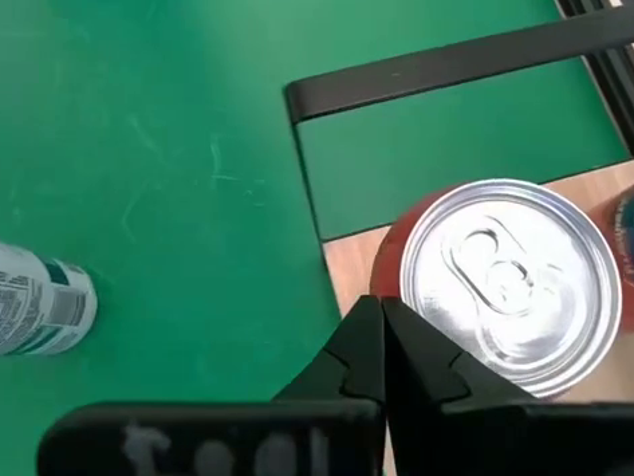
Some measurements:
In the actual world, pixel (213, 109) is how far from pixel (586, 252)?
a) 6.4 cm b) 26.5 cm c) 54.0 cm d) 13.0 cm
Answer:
b)
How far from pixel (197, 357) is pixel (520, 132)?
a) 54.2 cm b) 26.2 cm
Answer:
b)
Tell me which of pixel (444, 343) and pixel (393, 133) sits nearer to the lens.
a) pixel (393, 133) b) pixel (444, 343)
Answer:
b)
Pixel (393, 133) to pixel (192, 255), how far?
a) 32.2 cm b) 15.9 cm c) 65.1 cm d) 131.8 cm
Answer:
b)
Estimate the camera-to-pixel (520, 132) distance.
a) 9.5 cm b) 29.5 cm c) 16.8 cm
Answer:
b)
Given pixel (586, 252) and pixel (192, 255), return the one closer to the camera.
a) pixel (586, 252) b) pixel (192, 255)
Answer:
a)
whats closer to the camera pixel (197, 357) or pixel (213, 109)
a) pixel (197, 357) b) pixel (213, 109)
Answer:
a)
